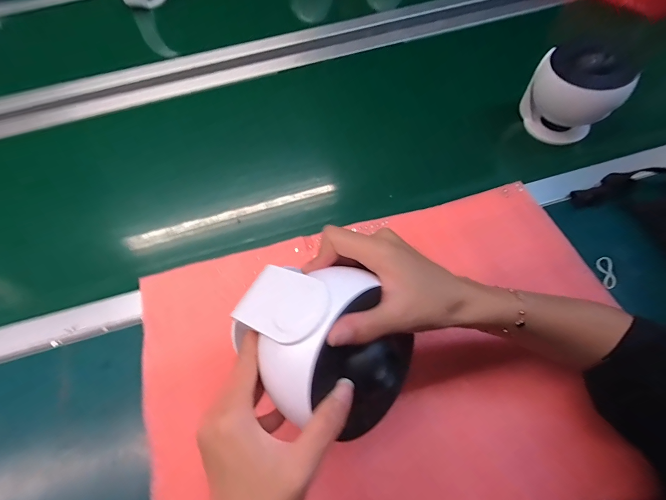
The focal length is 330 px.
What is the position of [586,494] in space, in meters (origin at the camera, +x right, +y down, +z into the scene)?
(0.227, 0.218, 0.297)

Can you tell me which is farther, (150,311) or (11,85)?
(11,85)

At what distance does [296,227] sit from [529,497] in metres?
0.40

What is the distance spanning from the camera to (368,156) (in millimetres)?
937

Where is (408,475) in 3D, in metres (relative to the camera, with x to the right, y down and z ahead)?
(0.070, 0.210, 0.310)

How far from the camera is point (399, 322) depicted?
0.21m

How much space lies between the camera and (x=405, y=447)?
32.0 centimetres

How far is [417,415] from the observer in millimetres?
331

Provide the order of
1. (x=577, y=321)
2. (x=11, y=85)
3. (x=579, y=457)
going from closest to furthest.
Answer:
(x=577, y=321) → (x=579, y=457) → (x=11, y=85)

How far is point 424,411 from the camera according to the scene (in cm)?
33.2

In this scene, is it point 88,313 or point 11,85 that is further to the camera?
point 11,85

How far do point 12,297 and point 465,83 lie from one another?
134.7 centimetres

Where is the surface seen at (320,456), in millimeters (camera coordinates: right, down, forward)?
(-7, 113, 181)

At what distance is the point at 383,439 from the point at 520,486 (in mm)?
128

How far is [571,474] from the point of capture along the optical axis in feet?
1.00

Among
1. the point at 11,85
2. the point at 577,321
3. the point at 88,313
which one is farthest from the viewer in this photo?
the point at 11,85

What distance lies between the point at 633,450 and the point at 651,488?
0.03 m

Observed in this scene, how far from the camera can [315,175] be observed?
39.48 inches

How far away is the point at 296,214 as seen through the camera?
19.62 inches

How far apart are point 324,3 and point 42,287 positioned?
118.0 centimetres

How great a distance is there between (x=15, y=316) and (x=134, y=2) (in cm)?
96.8

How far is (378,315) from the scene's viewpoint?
0.21 meters

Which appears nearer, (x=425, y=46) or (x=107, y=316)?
(x=107, y=316)
